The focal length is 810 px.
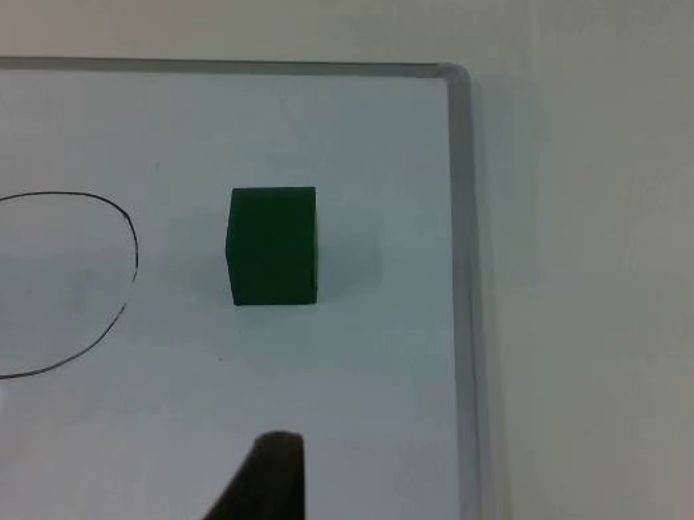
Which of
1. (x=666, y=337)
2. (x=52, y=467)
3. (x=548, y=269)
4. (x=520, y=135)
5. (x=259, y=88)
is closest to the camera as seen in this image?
(x=52, y=467)

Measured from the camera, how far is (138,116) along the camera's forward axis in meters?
0.59

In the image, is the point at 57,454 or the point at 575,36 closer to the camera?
the point at 57,454

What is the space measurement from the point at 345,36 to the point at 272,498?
602mm

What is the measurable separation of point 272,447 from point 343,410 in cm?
31.6

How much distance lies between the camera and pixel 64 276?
49.1 cm

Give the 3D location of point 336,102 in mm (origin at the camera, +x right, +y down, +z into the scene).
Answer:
(-8, -116, 596)

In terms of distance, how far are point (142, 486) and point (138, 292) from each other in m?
0.13

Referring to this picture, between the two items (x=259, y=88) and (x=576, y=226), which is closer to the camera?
(x=576, y=226)

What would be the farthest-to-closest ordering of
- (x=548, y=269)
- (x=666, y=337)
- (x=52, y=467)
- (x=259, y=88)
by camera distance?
(x=259, y=88), (x=548, y=269), (x=666, y=337), (x=52, y=467)

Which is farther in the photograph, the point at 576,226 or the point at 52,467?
the point at 576,226

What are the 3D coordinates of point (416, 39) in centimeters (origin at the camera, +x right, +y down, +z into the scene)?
(5.5, -17.8, 65.4)

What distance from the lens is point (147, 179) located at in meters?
0.55

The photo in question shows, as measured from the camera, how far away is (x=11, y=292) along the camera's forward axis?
484 millimetres

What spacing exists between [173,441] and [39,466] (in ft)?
0.22

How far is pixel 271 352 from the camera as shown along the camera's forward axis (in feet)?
1.47

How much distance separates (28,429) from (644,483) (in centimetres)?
31.1

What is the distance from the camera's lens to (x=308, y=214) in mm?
448

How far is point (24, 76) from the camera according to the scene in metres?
0.63

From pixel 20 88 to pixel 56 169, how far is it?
0.348 ft

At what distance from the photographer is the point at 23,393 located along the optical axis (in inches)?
17.19

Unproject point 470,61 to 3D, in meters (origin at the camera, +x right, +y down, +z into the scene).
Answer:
(0.095, -0.154, 0.631)

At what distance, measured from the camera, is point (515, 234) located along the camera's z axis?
19.94 inches
